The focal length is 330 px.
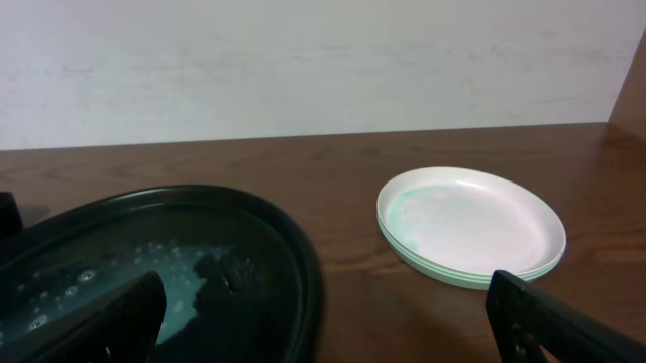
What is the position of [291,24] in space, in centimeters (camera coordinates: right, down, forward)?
(-4.6, -24.7, 51.7)

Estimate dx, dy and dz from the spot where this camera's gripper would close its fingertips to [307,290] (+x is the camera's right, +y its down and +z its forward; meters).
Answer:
(-0.011, 0.063, 0.195)

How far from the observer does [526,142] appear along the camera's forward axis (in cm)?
55.6

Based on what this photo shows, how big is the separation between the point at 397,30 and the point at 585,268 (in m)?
0.413

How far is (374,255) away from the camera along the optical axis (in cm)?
33.9

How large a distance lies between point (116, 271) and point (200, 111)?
33.3 cm

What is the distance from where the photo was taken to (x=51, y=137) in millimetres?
601

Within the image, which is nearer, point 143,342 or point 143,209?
point 143,342

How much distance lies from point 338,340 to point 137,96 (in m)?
0.528

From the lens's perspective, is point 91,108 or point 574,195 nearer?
point 574,195

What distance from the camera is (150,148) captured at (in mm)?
596

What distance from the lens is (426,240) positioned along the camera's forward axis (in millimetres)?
347

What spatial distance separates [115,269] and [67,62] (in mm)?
408

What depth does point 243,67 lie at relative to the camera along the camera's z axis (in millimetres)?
547

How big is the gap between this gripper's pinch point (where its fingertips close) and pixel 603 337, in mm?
63

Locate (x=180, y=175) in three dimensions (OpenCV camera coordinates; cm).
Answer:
(-21.5, -0.7, 50.3)

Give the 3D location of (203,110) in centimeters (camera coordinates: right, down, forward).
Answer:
(-20.8, -12.4, 58.2)

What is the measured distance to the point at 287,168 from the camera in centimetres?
50.8

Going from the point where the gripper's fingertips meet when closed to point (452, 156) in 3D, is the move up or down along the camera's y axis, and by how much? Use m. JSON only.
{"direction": "up", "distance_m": 0.072}

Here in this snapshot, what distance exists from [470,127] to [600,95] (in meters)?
0.233

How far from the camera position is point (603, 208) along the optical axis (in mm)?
391

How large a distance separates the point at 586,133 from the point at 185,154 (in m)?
0.710

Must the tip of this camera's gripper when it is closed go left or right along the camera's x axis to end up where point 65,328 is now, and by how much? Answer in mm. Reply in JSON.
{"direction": "left", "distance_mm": 49}

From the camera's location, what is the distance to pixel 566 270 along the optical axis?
310 mm

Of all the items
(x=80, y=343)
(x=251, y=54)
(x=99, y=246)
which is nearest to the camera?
(x=80, y=343)

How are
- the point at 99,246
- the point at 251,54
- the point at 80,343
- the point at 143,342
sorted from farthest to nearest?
the point at 251,54 > the point at 99,246 > the point at 143,342 > the point at 80,343
